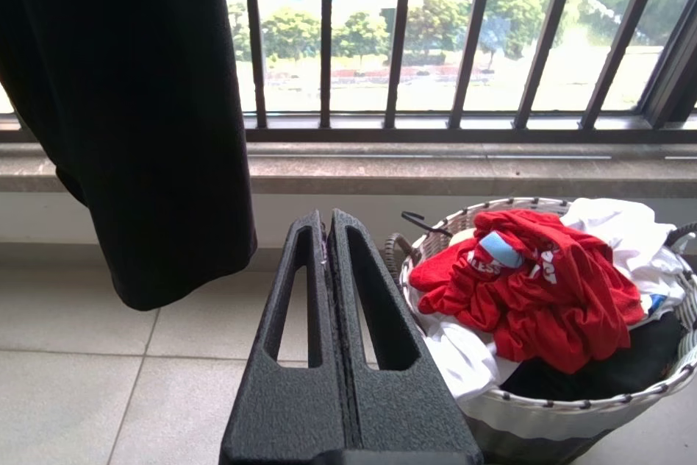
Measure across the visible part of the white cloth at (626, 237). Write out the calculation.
True size ≈ 17.9 cm
Opposite edges: (602, 199), (672, 308)
Size in pixels = sqrt((672 - 602)^2 + (308 - 199)^2) = 130 px
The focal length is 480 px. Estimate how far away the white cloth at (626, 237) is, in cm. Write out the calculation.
Distance = focal length * true size / size in pixels = 480 * 17.9 / 130 = 66.1 cm
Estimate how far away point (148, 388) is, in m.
0.910
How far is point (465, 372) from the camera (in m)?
0.526
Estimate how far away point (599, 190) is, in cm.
88.6
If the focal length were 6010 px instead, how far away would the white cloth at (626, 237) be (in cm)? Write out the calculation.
Distance = focal length * true size / size in pixels = 6010 * 17.9 / 130 = 827.5 cm
